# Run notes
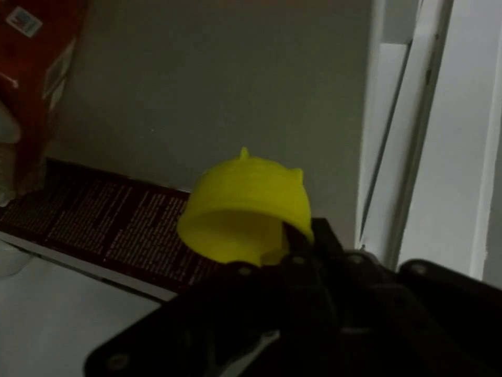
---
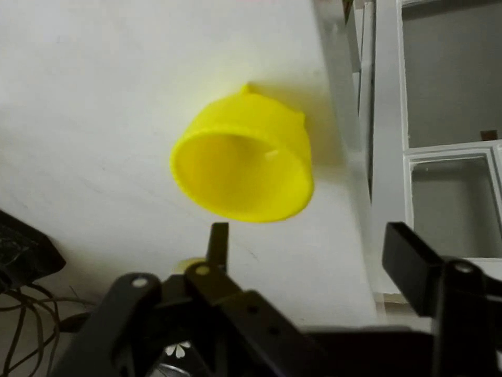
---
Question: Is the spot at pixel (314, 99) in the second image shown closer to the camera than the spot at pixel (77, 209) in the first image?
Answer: Yes

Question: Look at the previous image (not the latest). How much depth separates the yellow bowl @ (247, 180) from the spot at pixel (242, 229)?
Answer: Approx. 0.037 meters

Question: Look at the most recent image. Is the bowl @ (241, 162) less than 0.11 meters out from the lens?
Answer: No

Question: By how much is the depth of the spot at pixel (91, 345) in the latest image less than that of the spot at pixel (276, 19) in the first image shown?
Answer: 0.052 meters

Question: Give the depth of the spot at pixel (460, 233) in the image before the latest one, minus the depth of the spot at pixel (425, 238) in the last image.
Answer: -0.300 meters

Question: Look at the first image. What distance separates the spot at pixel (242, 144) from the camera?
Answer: Approx. 0.218 meters

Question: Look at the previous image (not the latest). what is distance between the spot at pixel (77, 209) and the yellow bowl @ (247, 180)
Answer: Approx. 0.226 meters

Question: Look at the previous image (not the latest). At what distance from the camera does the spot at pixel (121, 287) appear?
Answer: Approx. 0.370 meters

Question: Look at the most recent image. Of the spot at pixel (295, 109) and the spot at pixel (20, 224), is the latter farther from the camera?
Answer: Yes

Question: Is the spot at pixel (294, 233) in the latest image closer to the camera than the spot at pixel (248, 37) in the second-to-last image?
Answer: No

